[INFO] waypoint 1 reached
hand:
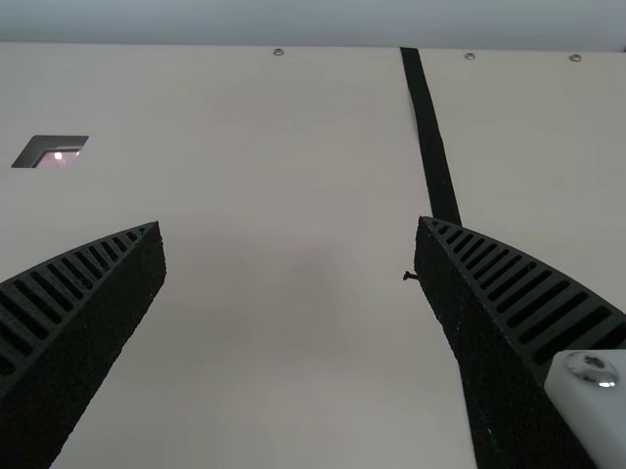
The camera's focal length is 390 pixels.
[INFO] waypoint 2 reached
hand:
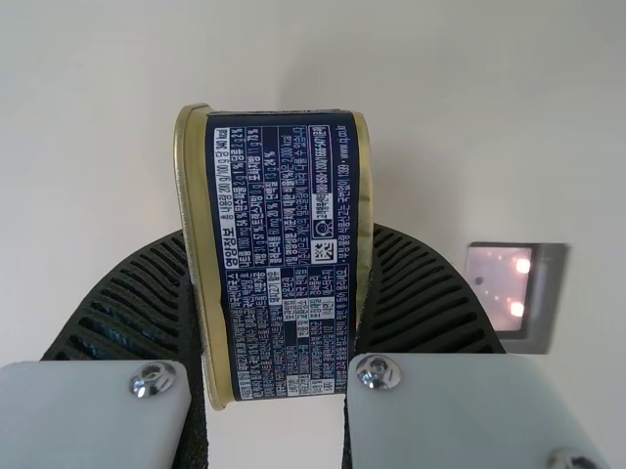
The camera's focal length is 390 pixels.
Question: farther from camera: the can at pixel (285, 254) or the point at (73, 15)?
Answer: the point at (73, 15)

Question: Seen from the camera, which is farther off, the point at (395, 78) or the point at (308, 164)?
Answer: the point at (395, 78)

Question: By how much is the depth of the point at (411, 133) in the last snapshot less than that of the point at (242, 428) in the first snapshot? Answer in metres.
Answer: 0.064 metres

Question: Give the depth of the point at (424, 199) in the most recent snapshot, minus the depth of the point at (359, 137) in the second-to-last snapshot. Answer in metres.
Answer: -0.226 metres

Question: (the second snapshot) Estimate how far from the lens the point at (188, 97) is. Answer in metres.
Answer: 0.174 metres

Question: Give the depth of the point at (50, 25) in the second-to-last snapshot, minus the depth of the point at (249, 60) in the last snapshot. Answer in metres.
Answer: 0.396 metres

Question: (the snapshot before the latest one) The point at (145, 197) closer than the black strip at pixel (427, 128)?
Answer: yes

